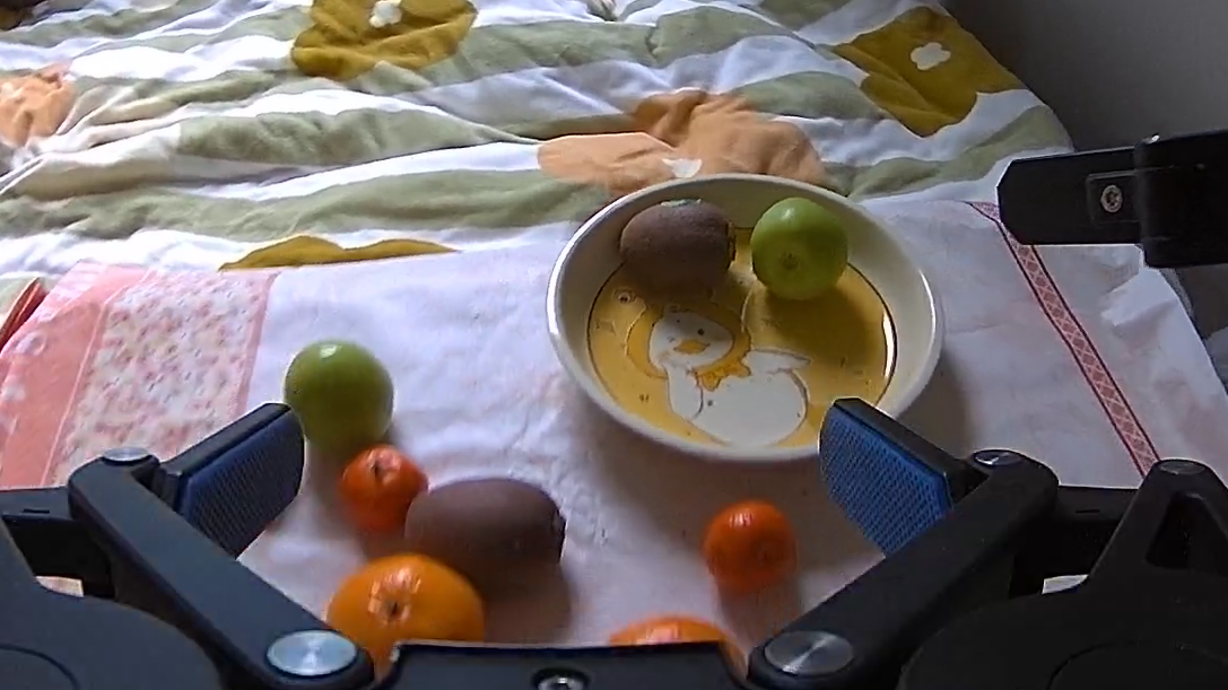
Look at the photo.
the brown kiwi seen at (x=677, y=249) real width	0.061 m
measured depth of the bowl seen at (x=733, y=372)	0.409 m
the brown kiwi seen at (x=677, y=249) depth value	0.437 m
